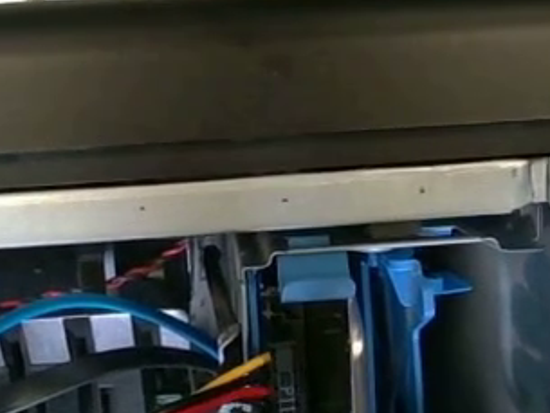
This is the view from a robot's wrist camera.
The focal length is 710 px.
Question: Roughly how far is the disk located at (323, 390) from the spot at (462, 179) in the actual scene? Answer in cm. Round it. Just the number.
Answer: 6

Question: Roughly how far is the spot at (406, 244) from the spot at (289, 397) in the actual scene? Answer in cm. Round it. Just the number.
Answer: 4

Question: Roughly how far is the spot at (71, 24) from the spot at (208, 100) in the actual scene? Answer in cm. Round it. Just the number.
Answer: 3

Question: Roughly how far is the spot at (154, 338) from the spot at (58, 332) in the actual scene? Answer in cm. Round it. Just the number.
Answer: 3

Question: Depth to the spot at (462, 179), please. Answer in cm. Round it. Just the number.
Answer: 15

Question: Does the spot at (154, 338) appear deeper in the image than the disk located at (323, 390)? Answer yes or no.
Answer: yes

